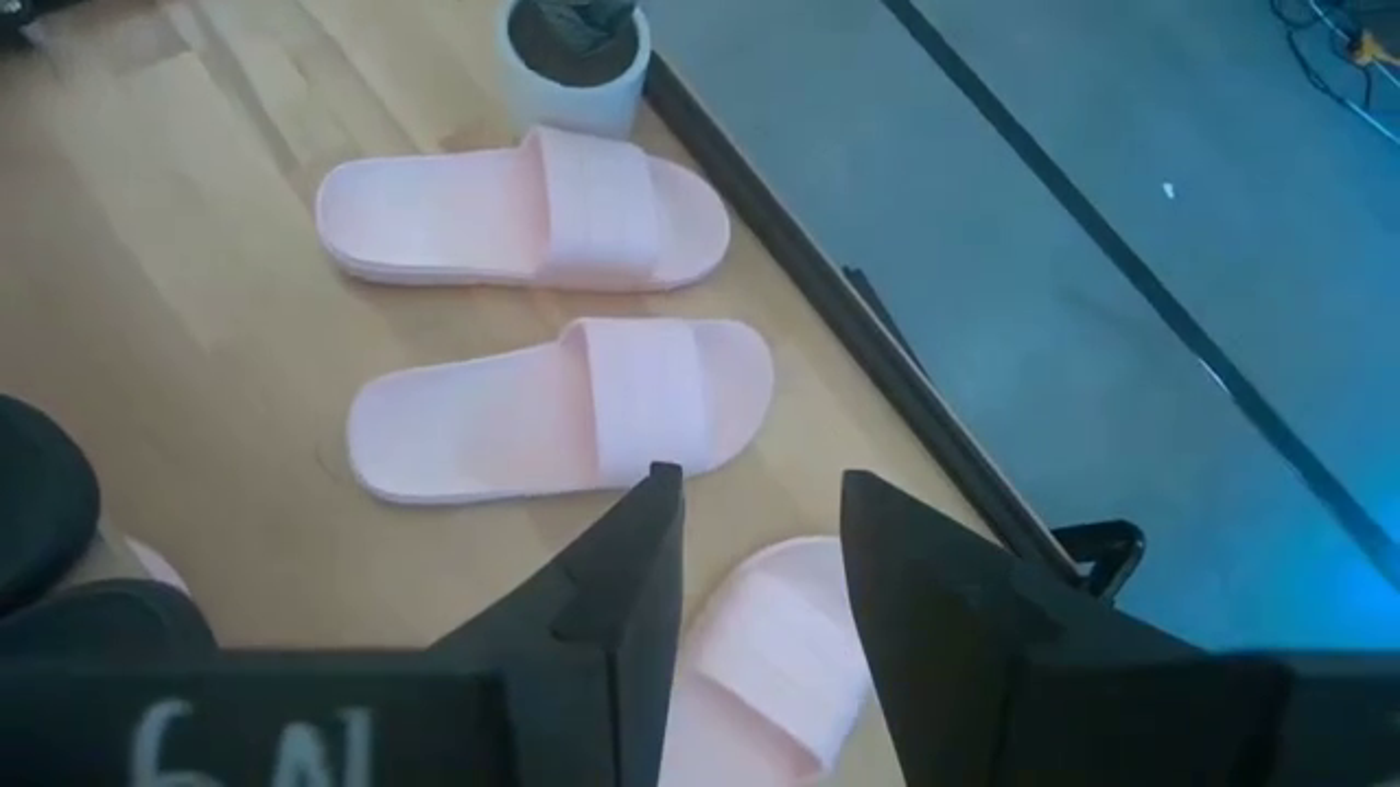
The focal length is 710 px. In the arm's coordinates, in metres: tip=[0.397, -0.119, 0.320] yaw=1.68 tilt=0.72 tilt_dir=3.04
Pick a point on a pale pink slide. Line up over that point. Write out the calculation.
Pale pink slide: at (771, 691)
Spot straight below the gripper: (610, 604)
Offset right in the picture ≈ 0.083 m
Offset up in the picture ≈ -0.045 m
Picture right, in the arm's axes = (cos(yaw), sin(yaw)) = (cos(1.68), sin(1.68)) = (-0.109, 0.994)
Picture up, in the arm's axes = (-sin(yaw), cos(yaw)) = (-0.994, -0.109)
Move = offset right * picture right + offset up * picture up = 0.083 * (-0.109, 0.994) + (-0.045) * (-0.994, -0.109) = (0.036, 0.087) m
Goal = tip + move = (0.397, -0.119) + (0.036, 0.087) = (0.433, -0.032) m
Length of the move = sqrt(0.036^2 + 0.087^2) = 0.094 m
Already lined up (within 0.02 m)? 0.094 >= 0.02, so no
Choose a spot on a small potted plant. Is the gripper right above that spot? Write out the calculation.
Small potted plant: at (572, 42)
Spot straight below the gripper: (610, 604)
Offset right in the picture ≈ -0.045 m
Offset up in the picture ≈ 0.314 m
Picture right, in the arm's axes = (cos(yaw), sin(yaw)) = (cos(1.68), sin(1.68)) = (-0.109, 0.994)
Picture up, in the arm's axes = (-sin(yaw), cos(yaw)) = (-0.994, -0.109)
Move = offset right * picture right + offset up * picture up = -0.045 * (-0.109, 0.994) + 0.314 * (-0.994, -0.109) = (-0.307, -0.079) m
Goal = tip + move = (0.397, -0.119) + (-0.307, -0.079) = (0.090, -0.198) m
Length of the move = sqrt((-0.307)^2 + (-0.079)^2) = 0.317 m
Lined up (within 0.02 m)? 0.317 >= 0.02, so no
